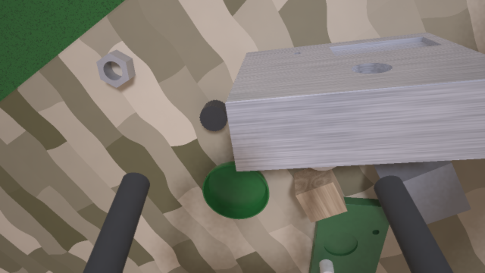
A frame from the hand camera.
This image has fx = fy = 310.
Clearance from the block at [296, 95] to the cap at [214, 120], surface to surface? 23mm
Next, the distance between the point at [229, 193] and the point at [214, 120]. 89mm
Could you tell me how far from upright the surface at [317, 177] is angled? 0°
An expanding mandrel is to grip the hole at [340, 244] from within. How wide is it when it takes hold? 34mm
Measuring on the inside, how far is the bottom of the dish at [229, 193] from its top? 11mm
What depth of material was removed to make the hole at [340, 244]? 3mm
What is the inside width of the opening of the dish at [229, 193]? 64mm
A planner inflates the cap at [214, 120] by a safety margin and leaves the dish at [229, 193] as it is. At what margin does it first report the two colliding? 36mm
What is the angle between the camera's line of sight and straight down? 28°
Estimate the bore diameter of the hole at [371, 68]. 21mm
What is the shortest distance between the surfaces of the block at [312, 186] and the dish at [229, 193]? 25mm
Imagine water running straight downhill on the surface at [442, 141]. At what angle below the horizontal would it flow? 0°
